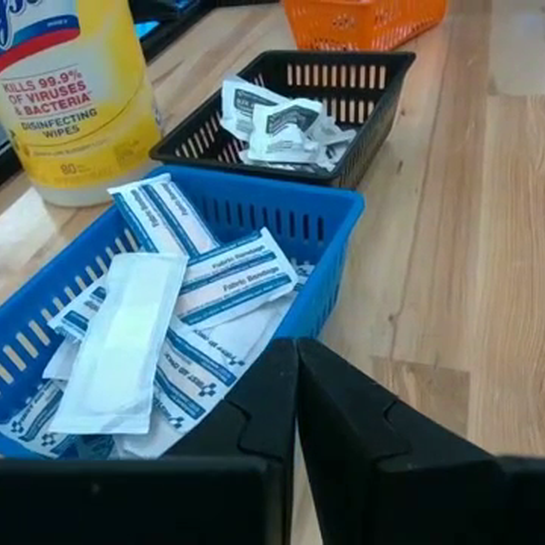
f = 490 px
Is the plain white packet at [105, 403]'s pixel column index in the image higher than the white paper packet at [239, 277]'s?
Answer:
No.
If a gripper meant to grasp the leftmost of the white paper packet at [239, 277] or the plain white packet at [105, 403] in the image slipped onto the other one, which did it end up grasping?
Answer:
The white paper packet.
